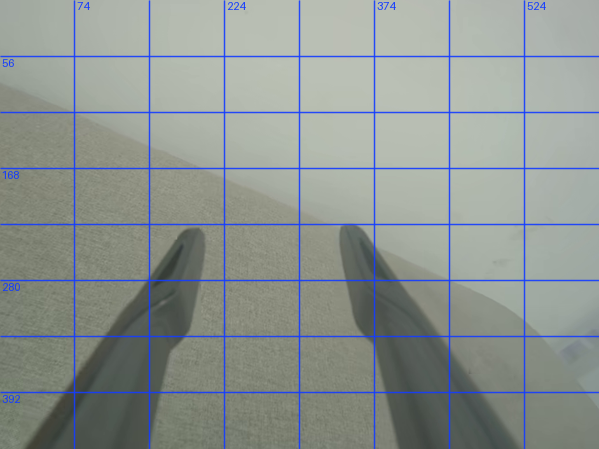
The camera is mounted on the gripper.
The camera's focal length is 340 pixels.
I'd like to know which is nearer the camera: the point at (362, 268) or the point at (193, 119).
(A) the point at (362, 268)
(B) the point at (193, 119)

(A)

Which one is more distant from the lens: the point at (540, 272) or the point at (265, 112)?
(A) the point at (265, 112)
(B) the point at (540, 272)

(B)

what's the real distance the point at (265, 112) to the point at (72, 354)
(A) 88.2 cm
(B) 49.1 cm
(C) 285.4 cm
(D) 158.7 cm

(B)

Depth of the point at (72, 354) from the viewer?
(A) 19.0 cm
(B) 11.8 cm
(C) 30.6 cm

(A)

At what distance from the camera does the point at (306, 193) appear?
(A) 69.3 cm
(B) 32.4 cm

(A)

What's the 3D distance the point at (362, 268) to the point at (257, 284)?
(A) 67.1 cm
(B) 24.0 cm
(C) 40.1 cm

(B)

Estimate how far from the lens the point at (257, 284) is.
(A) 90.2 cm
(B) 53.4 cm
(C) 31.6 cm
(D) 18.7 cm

(C)

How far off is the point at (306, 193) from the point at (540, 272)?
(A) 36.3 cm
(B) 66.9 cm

(B)

